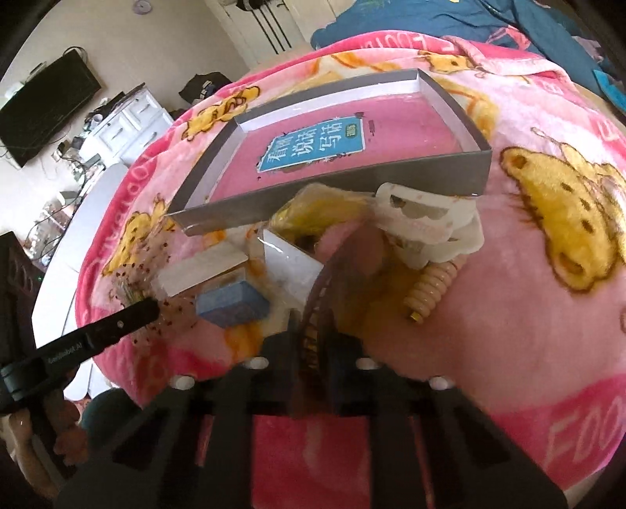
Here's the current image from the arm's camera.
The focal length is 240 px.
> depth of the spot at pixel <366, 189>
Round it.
Approximately 17 centimeters
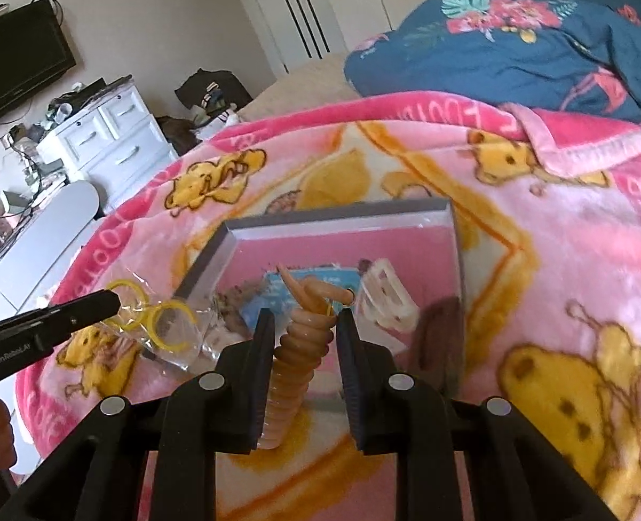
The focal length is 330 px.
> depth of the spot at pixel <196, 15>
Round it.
Approximately 200 centimeters
